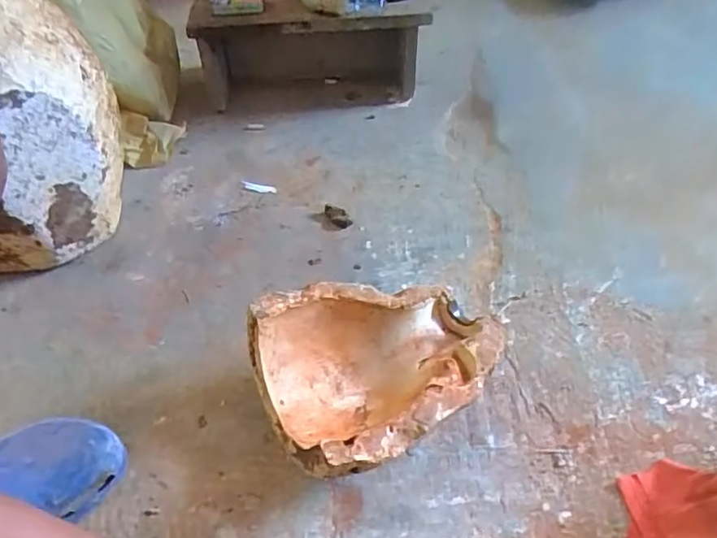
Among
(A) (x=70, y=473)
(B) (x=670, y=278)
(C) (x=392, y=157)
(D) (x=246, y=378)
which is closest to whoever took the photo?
(A) (x=70, y=473)

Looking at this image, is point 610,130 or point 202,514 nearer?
point 202,514

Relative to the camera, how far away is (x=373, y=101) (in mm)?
974

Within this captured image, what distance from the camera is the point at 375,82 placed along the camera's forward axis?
967 mm

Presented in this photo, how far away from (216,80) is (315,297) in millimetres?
581

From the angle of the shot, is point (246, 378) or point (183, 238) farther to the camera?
point (183, 238)

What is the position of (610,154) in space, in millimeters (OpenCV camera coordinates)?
(377, -173, 865)

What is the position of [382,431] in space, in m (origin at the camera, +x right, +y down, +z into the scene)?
(0.020, 0.135, 0.481)

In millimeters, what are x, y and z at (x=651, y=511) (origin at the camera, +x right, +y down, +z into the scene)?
(251, 208, 494)

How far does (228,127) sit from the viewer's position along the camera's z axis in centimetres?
95.6

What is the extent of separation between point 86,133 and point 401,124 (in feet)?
1.562

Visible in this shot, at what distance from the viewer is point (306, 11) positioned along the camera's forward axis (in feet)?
2.897

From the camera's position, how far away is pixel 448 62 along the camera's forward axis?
1036mm

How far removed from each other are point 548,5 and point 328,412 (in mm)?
1132

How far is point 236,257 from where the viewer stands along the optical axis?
2.368 feet

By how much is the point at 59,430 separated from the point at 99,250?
0.276 m

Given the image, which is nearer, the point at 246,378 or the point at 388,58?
the point at 246,378

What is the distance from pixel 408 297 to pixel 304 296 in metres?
0.110

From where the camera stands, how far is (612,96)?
0.911m

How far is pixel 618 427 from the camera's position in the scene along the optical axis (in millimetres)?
557

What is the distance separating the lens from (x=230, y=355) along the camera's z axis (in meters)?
0.640

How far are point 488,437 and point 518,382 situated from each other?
0.072 m

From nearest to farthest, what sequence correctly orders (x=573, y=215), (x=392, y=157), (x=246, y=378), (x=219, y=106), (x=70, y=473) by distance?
(x=70, y=473)
(x=246, y=378)
(x=573, y=215)
(x=392, y=157)
(x=219, y=106)
